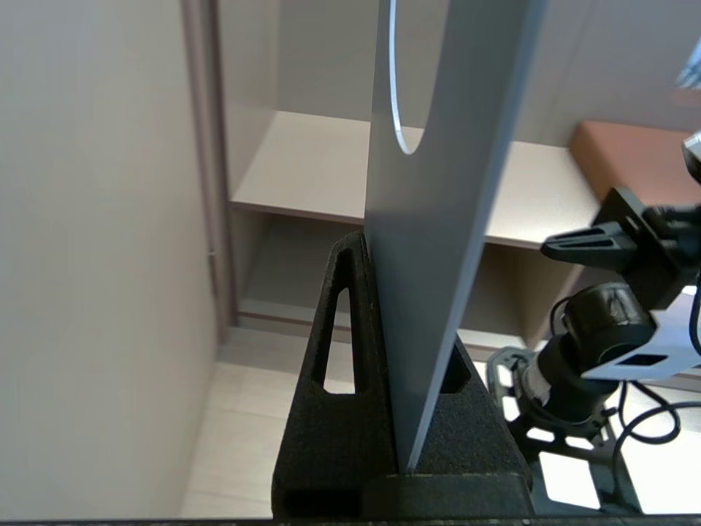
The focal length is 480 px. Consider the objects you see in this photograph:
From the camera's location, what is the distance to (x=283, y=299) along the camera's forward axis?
48.42 inches

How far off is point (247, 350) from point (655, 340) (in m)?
0.913

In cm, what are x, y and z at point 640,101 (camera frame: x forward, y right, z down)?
(122.1, 72.4, -40.3)

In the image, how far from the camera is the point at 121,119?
0.527 metres

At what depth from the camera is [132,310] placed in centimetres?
59.4

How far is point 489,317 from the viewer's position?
128.5cm

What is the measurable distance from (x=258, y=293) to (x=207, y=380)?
0.277 m

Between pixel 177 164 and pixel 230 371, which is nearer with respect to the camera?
pixel 177 164

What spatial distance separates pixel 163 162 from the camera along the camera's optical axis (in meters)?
0.666

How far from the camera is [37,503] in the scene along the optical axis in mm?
407

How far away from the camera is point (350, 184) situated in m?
1.076

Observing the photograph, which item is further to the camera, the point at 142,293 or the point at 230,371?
the point at 230,371

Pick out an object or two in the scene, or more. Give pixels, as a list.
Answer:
- sign [436, 183]

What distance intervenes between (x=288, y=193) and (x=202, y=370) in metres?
0.419

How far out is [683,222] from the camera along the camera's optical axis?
405 mm

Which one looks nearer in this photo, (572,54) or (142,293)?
(142,293)

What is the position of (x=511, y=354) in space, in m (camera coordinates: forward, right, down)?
(0.617, 0.206, 0.118)

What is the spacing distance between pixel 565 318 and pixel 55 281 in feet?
1.662
